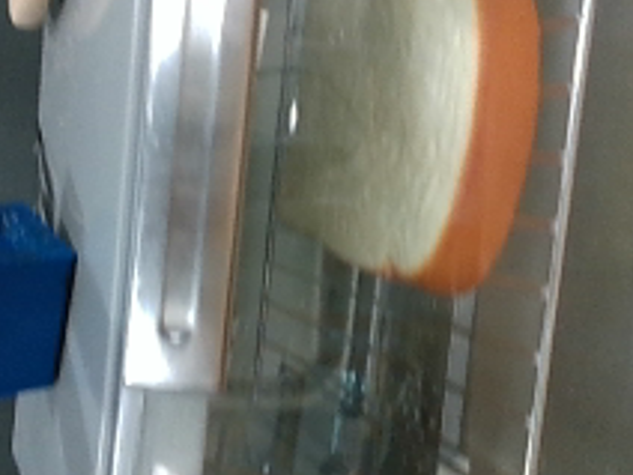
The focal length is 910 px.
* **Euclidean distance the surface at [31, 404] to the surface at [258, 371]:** 11.7 cm
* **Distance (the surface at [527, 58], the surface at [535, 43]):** 0.6 cm
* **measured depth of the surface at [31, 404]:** 35.3 cm
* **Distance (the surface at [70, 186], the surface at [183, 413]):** 10.7 cm
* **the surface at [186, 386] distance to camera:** 18.6 cm
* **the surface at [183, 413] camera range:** 23.3 cm
